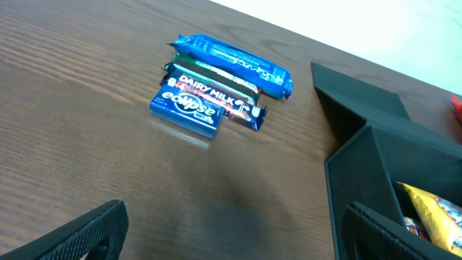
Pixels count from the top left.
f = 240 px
Should the photographer's focus distance for the yellow crinkly packet near (440, 214) be set farther or nearer compared with that for the shiny blue foil packet near (211, 50)? Return JSON. Answer: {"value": "nearer"}
Pulling a string tight with the shiny blue foil packet near (211, 50) as the anchor and the yellow crinkly packet near (440, 214) as the far end, which way does it stretch in the image, right or left? Return JSON. Answer: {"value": "right"}
After trading the spots of the yellow crinkly packet near (440, 214) and the shiny blue foil packet near (211, 50), which way would the shiny blue foil packet near (211, 50) have moved in the picture, left or right? Return JSON. Answer: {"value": "right"}
Suppose someone stood far beyond both objects, looking straight back toward the camera. Which would be farther from them, the shiny blue foil packet near (211, 50) or the yellow crinkly packet near (440, 214)? Return JSON. Answer: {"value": "the yellow crinkly packet"}
